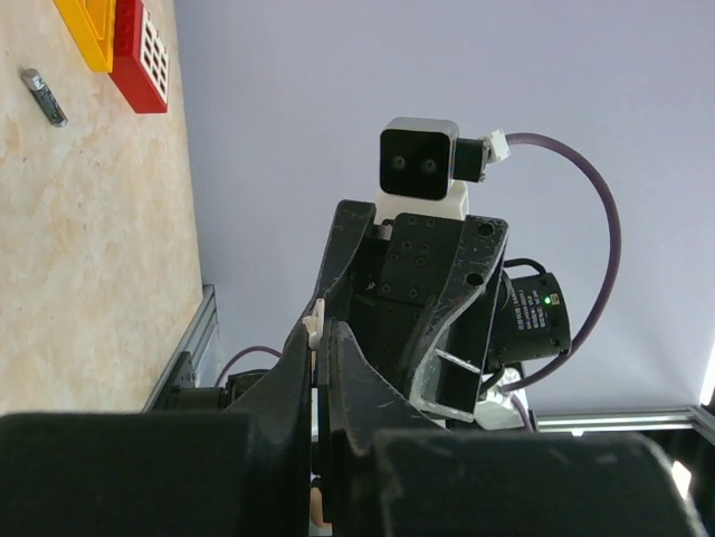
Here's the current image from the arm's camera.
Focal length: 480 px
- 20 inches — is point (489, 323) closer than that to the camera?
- Yes.
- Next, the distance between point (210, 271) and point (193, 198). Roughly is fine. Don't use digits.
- Six inches.
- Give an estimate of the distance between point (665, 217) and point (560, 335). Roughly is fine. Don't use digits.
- Twenty-seven inches.
